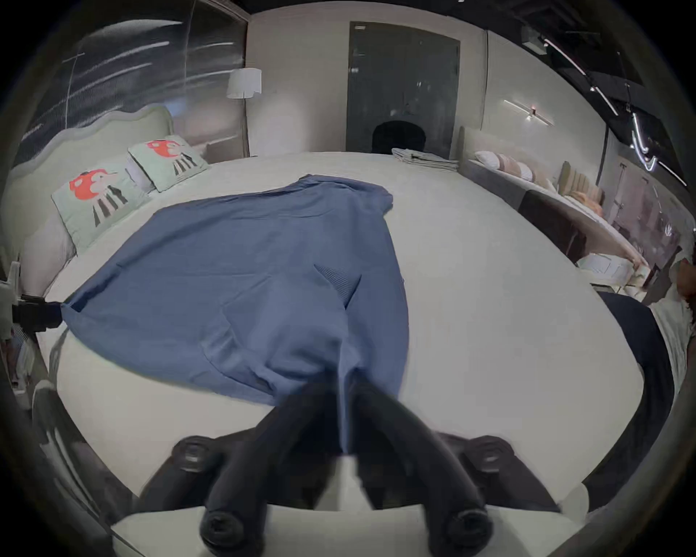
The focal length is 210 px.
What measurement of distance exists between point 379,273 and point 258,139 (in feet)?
9.95

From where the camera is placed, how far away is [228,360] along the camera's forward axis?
0.382 feet

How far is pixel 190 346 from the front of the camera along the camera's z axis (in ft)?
0.40

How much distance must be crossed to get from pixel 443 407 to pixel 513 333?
0.373 feet

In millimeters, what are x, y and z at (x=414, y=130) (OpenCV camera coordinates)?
(603, -1358, 1495)

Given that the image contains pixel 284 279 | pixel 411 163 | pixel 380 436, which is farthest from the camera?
pixel 411 163

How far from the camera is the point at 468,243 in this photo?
0.943 ft

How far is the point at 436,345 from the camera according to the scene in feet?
0.51

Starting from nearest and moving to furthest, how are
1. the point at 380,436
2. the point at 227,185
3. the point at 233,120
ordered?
the point at 380,436 < the point at 227,185 < the point at 233,120

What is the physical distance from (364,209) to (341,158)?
2.326 ft

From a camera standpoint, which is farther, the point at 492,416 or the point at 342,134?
the point at 342,134

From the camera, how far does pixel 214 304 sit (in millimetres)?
159

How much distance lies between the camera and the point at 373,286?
19.5cm

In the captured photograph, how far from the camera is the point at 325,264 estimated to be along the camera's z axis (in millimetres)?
221

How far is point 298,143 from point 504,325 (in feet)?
9.67

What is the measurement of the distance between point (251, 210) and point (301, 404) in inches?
14.60

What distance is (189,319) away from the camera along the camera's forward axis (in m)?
0.14

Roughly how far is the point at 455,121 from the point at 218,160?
3.02 metres

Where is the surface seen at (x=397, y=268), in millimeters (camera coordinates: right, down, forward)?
(54, -13, 222)

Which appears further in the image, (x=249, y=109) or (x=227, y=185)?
(x=249, y=109)

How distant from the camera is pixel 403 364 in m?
0.13

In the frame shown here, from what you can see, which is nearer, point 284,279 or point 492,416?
point 492,416

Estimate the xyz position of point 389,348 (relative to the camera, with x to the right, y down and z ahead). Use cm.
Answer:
(2.9, 4.8, 13.7)
